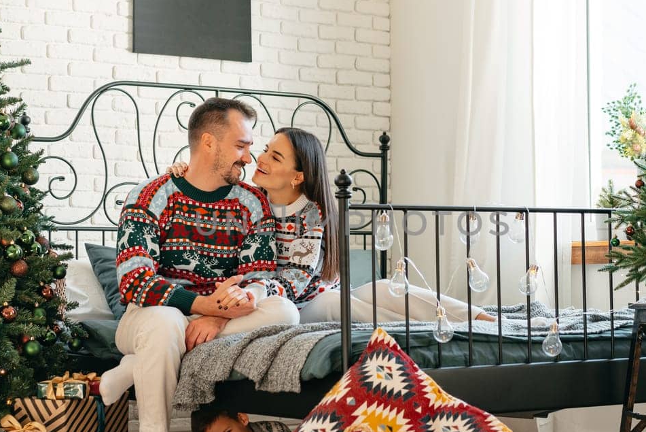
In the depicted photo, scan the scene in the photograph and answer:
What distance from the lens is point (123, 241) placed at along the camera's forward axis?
10.9 feet

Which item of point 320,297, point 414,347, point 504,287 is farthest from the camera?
point 504,287

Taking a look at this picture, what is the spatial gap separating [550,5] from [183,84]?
4.68 ft

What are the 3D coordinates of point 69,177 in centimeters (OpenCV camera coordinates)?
(-92, -14, 449)

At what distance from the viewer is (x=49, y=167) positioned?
4.47m

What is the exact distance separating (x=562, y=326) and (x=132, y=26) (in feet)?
7.25

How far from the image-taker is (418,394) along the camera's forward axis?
2659 millimetres

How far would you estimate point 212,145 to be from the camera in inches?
135

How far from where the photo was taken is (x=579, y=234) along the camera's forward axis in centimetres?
441

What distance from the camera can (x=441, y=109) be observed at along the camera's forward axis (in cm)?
504

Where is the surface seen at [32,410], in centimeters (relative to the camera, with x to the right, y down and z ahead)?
(-75, 50, 319)

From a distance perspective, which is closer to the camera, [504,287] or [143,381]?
[143,381]

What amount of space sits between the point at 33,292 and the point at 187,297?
0.46 m

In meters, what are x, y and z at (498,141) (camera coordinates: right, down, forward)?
(0.65, -0.27, 4.52)

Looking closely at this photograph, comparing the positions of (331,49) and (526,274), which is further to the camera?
(331,49)

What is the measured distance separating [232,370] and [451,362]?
531 mm

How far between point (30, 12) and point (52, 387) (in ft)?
5.78

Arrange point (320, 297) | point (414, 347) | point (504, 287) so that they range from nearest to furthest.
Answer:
point (414, 347)
point (320, 297)
point (504, 287)

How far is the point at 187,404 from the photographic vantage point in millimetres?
3100

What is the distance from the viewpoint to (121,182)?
4600 millimetres

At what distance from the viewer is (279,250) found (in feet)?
11.7

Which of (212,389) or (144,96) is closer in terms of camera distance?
(212,389)

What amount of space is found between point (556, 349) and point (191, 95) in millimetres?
2246
